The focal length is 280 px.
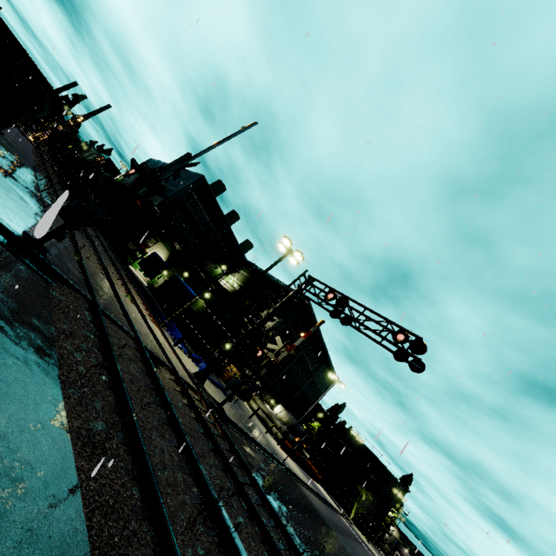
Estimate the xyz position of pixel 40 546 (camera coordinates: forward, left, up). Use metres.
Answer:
(2.51, 2.15, -2.43)

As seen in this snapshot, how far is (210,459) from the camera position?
8.07 metres

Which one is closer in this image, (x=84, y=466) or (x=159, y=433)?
(x=84, y=466)

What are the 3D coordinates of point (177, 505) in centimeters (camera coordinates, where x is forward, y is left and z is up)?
(476, 172, -389)

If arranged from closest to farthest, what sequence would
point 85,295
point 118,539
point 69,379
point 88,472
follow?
point 118,539
point 88,472
point 69,379
point 85,295

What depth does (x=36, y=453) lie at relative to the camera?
319 cm

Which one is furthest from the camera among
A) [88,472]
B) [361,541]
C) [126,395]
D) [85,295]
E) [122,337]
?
[361,541]

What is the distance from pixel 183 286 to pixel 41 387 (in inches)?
701

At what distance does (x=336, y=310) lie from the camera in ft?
52.6

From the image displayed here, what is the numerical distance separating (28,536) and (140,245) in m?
29.7

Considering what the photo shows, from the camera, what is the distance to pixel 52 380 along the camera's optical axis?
4453 millimetres

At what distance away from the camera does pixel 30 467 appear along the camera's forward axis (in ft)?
9.83

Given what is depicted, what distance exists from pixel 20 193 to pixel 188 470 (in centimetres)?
1335

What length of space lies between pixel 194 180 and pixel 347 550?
41.4m

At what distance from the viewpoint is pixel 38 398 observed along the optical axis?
12.7ft

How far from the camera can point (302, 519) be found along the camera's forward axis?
46.3ft

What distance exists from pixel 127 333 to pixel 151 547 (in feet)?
23.9

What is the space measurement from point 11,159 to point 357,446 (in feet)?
234

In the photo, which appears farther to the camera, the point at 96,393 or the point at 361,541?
the point at 361,541

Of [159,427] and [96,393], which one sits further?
[159,427]

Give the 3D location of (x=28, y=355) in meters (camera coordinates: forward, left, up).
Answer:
(4.36, 3.92, -1.22)

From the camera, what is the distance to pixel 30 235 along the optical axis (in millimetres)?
7570

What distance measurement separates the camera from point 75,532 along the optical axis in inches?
114
